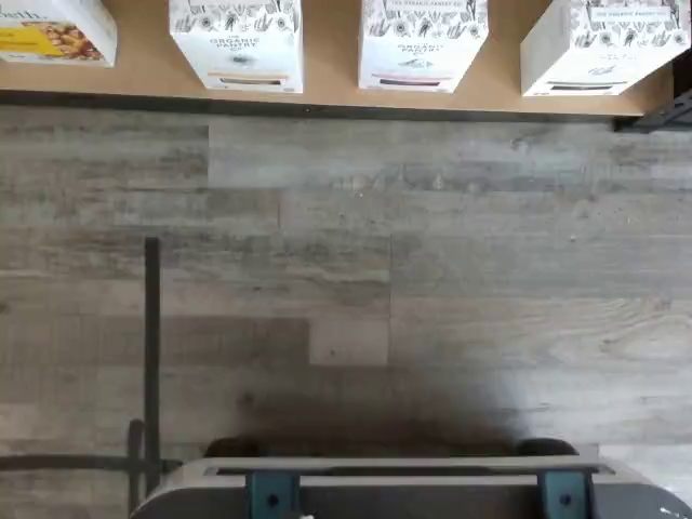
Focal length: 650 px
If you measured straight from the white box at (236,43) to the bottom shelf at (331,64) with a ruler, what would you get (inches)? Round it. approx. 7 in
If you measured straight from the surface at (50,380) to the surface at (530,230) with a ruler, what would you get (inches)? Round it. approx. 26 in
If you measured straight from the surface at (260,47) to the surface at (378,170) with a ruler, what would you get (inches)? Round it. approx. 11 in
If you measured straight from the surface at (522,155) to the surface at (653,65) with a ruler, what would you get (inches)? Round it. approx. 9 in
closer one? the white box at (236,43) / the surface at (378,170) the white box at (236,43)
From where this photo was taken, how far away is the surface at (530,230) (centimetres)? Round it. approx. 88 cm
